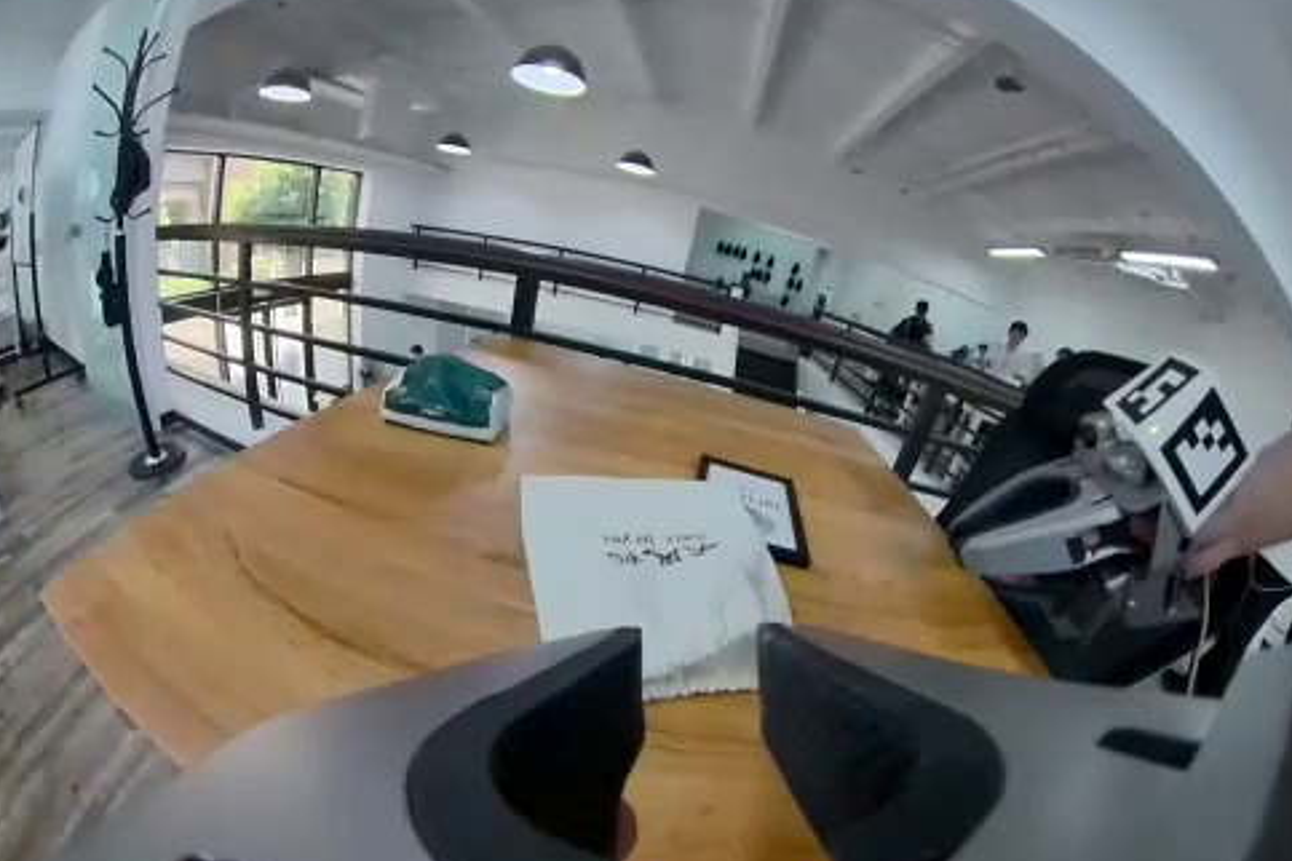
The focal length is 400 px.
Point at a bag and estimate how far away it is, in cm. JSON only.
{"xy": [648, 570], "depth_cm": 34.3}
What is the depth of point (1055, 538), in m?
0.172
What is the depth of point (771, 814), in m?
0.195
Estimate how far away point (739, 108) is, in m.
4.692
